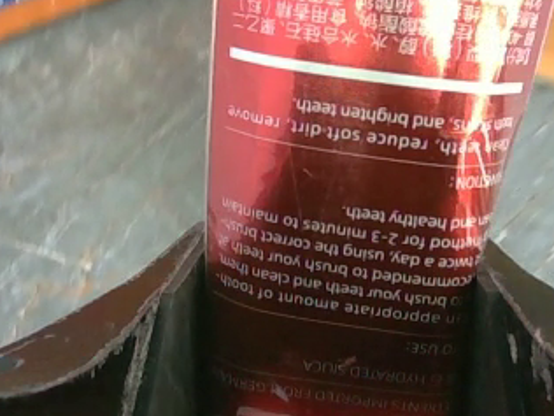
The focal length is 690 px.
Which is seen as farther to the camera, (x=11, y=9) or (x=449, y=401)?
(x=11, y=9)

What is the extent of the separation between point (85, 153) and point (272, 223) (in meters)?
0.37

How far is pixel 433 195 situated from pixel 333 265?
0.02m

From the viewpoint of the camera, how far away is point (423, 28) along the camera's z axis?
0.09 meters

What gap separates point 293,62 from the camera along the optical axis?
98mm

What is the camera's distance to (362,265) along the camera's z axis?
107 millimetres

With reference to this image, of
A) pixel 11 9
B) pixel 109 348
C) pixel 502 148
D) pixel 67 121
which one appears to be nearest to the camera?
pixel 109 348

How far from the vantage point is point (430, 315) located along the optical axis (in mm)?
110

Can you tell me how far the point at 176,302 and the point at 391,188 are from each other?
0.117ft

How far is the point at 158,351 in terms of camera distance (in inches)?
3.64

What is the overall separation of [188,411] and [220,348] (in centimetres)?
1.2

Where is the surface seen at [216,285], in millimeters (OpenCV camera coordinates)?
(-10, 13, 118)

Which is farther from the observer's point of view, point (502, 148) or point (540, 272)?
point (540, 272)

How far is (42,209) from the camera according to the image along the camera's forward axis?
0.44m

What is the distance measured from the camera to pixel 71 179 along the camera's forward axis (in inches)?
17.55

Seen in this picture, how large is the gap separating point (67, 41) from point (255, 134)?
15.85 inches

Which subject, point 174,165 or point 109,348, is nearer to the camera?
point 109,348

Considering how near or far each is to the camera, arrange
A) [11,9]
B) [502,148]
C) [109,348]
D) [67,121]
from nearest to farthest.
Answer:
[109,348] < [502,148] < [11,9] < [67,121]

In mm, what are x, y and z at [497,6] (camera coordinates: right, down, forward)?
(31, -28, 92)

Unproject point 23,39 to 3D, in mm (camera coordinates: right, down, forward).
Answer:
(-168, -113, 465)

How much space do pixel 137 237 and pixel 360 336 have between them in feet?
1.13

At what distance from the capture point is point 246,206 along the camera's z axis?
0.11 meters

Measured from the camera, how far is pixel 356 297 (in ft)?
0.36
